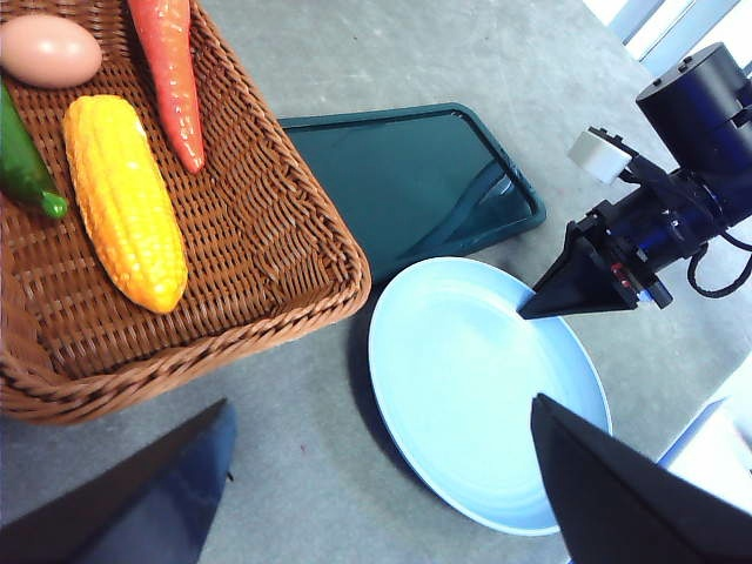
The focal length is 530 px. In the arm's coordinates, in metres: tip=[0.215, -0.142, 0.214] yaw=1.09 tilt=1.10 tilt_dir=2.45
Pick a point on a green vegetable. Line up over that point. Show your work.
Green vegetable: at (25, 159)
Going straight down, the gripper lands: below the image
Offset right in the image ≈ -0.155 m
Offset up in the image ≈ 0.182 m
Image right, in the arm's axes = (cos(yaw), sin(yaw)) = (cos(1.09), sin(1.09)) = (0.462, 0.887)
Image up, in the arm's axes = (-sin(yaw), cos(yaw)) = (-0.887, 0.462)
Move = offset right · image right + offset up · image up = -0.155 · (0.462, 0.887) + 0.182 · (-0.887, 0.462) = (-0.233, -0.053) m
Goal = tip + move = (0.215, -0.142) + (-0.233, -0.053) = (-0.018, -0.195) m
Distance to move = √((-0.233)² + (-0.053)²) = 0.239 m
Lined up already (within 0.02 m)? 0.239 ≥ 0.02, so no
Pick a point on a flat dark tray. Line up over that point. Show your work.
Flat dark tray: at (411, 176)
Going straight down, the gripper lands: below the image
Offset right in the image ≈ 0.098 m
Offset up in the image ≈ 0.331 m
Image right, in the arm's axes = (cos(yaw), sin(yaw)) = (cos(1.09), sin(1.09)) = (0.462, 0.887)
Image up, in the arm's axes = (-sin(yaw), cos(yaw)) = (-0.887, 0.462)
Move = offset right · image right + offset up · image up = 0.098 · (0.462, 0.887) + 0.331 · (-0.887, 0.462) = (-0.248, 0.240) m
Goal = tip + move = (0.215, -0.142) + (-0.248, 0.240) = (-0.033, 0.098) m
Distance to move = √((-0.248)² + 0.240²) = 0.345 m
Lined up already (within 0.02 m)? 0.345 ≥ 0.02, so no
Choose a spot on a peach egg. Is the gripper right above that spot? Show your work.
Peach egg: at (46, 48)
Going straight down, the gripper lands: below the image
Offset right in the image ≈ -0.174 m
Offset up in the image ≈ 0.262 m
Image right, in the arm's axes = (cos(yaw), sin(yaw)) = (cos(1.09), sin(1.09)) = (0.462, 0.887)
Image up, in the arm's axes = (-sin(yaw), cos(yaw)) = (-0.887, 0.462)
Move = offset right · image right + offset up · image up = -0.174 · (0.462, 0.887) + 0.262 · (-0.887, 0.462) = (-0.313, -0.033) m
Goal = tip + move = (0.215, -0.142) + (-0.313, -0.033) = (-0.098, -0.175) m
Distance to move = √((-0.313)² + (-0.033)²) = 0.315 m
Lined up (within 0.02 m)? 0.315 ≥ 0.02, so no
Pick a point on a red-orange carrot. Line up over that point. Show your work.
Red-orange carrot: at (172, 71)
Going straight down, the gripper lands: below the image
Offset right in the image ≈ -0.104 m
Offset up in the image ≈ 0.277 m
Image right, in the arm's axes = (cos(yaw), sin(yaw)) = (cos(1.09), sin(1.09)) = (0.462, 0.887)
Image up, in the arm's axes = (-sin(yaw), cos(yaw)) = (-0.887, 0.462)
Move = offset right · image right + offset up · image up = -0.104 · (0.462, 0.887) + 0.277 · (-0.887, 0.462) = (-0.294, 0.036) m
Goal = tip + move = (0.215, -0.142) + (-0.294, 0.036) = (-0.079, -0.106) m
Distance to move = √((-0.294)² + 0.036²) = 0.296 m
Lined up already (within 0.02 m)? 0.296 ≥ 0.02, so no
